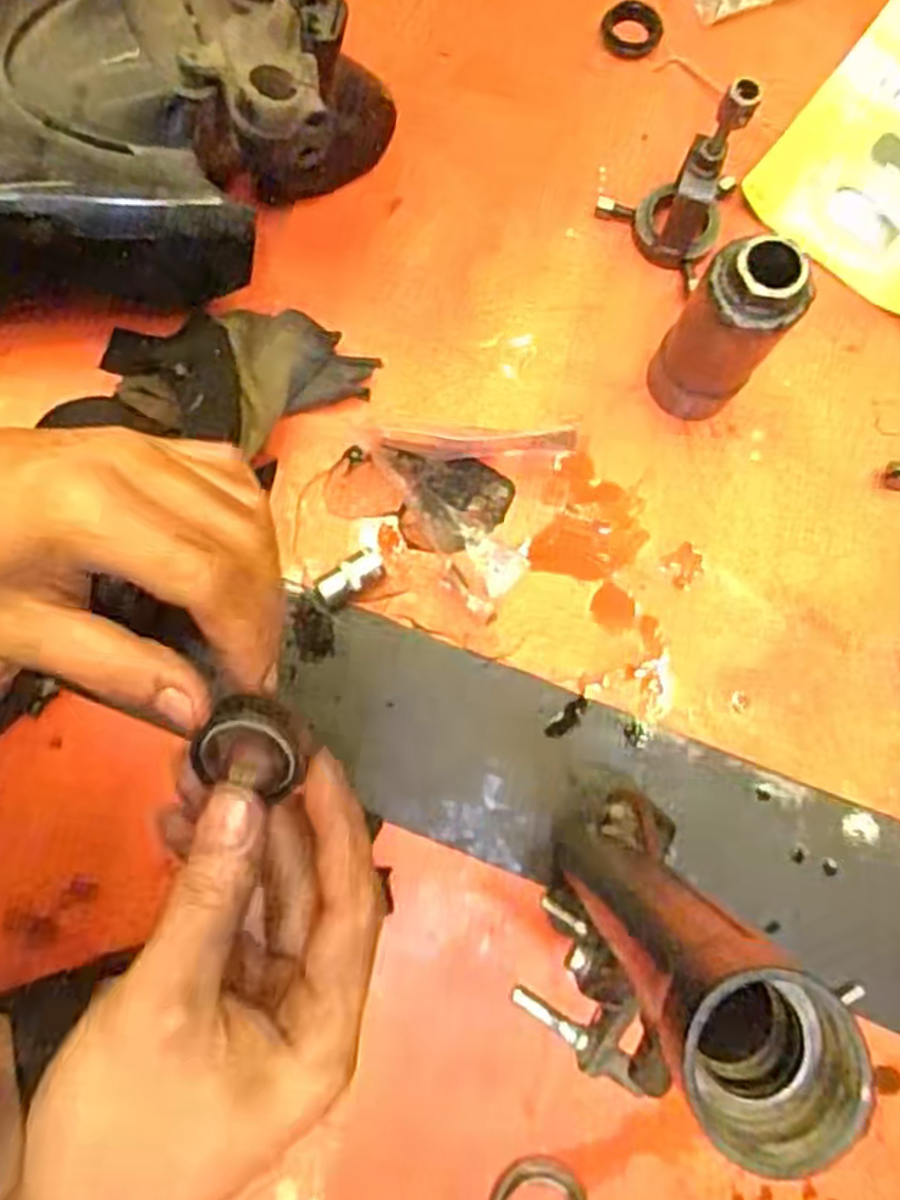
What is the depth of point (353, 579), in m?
0.504
